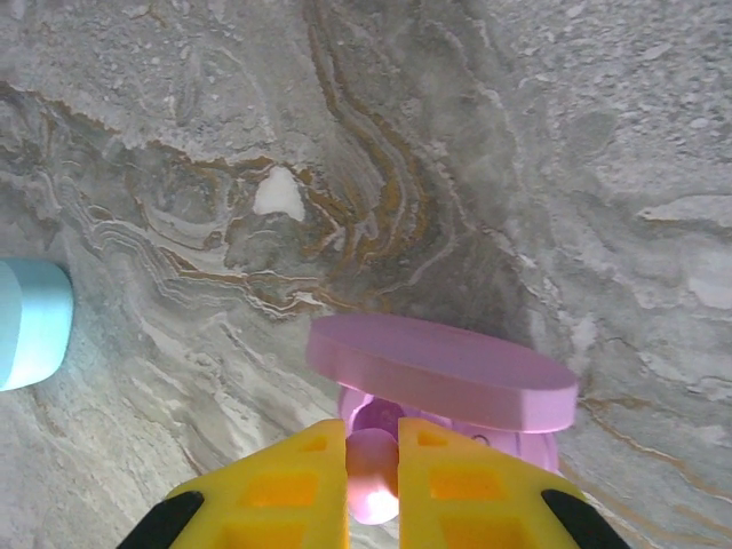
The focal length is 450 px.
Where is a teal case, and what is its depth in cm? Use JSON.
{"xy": [32, 323], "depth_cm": 18.4}
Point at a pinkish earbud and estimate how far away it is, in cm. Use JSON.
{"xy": [372, 475], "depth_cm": 8.7}
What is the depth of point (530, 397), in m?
0.077
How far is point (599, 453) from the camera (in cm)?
11.7
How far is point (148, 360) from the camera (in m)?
0.185
